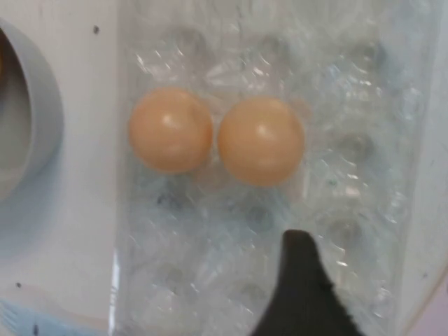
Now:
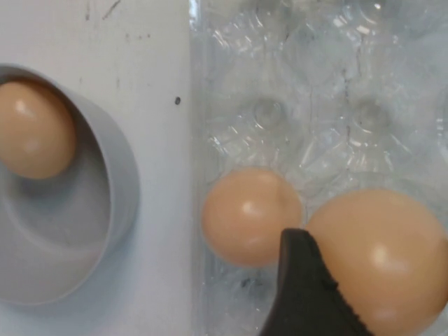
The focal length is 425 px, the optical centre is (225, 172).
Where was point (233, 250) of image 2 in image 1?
[147, 150]
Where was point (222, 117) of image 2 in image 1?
[148, 42]
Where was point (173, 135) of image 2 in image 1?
[102, 57]
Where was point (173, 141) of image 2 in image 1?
[103, 62]
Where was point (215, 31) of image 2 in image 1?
out of view
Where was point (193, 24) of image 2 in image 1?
out of view
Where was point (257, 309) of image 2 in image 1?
[175, 218]
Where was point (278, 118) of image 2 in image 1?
[197, 46]
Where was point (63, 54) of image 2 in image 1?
out of view
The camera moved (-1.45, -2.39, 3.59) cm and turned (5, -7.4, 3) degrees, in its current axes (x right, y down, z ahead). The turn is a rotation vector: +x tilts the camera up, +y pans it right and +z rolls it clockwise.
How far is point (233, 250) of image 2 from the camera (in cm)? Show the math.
Same point in image 1: (147, 150)
Lens distortion: small
Corrected for the turn = (147, 150) rotated by (-5, 7.4, -3) degrees = (203, 190)
Shift in y = 190 - 250 = -60 px
Pixels from centre = 190 - 172 = 18 px
Depth = (focal length * move down - pixels from centre * move ahead) / shift = (425 * (-2.39) - 18 * 3.59) / (-60) = (-1015.75 - 64.62) / (-60) = -1080.37 / (-60) = 18.0 cm
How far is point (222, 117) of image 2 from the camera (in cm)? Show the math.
Same point in image 1: (148, 42)
Lens distortion: small
Corrected for the turn = (148, 42) rotated by (-5, 7.4, -3) degrees = (199, 86)
Shift in y = 86 - 117 = -31 px
Pixels from centre = 86 - 172 = -86 px
Depth = (focal length * move down - pixels from centre * move ahead) / shift = (425 * (-2.39) - (-86) * 3.59) / (-31) = (-1015.75 - (-308.74)) / (-31) = -707.01 / (-31) = 22.8 cm
